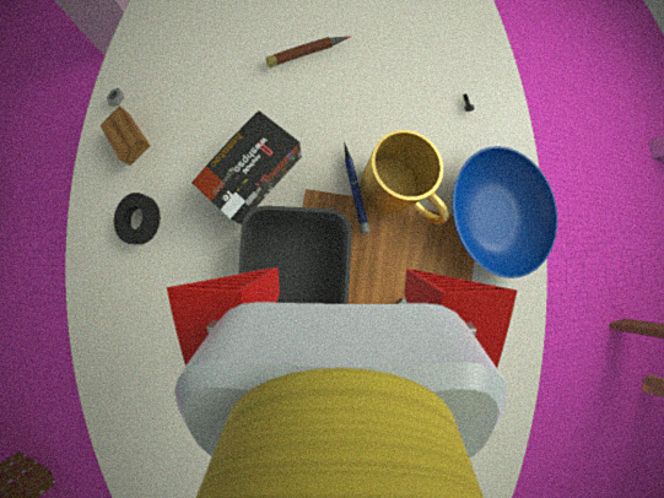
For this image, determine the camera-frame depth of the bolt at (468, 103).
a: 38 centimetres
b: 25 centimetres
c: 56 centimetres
a
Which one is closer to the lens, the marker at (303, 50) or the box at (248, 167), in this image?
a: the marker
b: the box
b
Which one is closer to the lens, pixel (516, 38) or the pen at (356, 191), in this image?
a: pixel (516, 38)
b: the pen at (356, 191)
b
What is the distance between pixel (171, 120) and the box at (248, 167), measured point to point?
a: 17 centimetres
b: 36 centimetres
a
